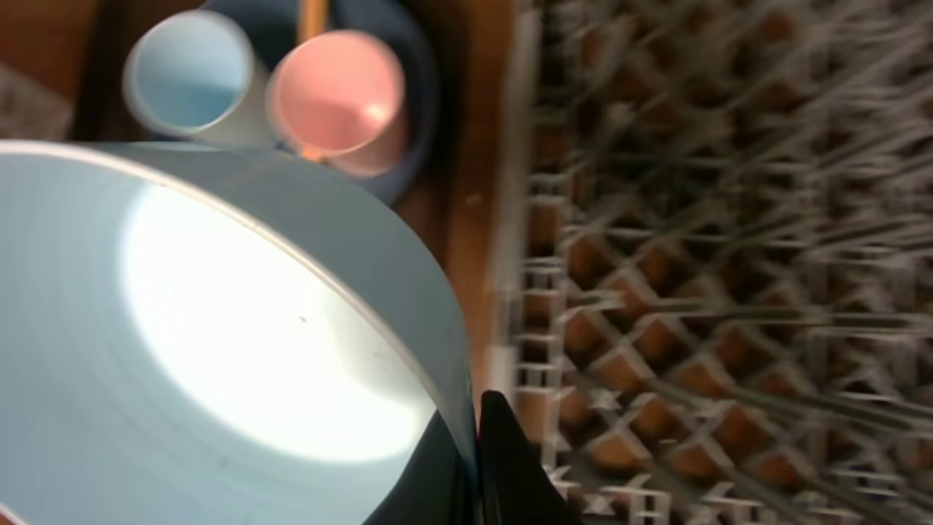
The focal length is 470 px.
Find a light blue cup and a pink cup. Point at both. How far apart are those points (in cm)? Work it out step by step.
Light blue cup: pixel (196, 75), depth ~ 31.4 cm
Pink cup: pixel (338, 79), depth ~ 30.6 cm
Offset across the image ~ 9.9 cm
Depth offset = 31.4 - 30.6 = 0.8 cm
Distance = sqrt(offset across the image**2 + depth offset**2) = sqrt(9.9**2 + 0.8**2) = 9.9 cm
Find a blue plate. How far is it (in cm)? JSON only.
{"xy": [270, 22], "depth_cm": 35.5}
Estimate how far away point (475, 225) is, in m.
0.35
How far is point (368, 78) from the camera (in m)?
0.30
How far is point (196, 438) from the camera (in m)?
0.14
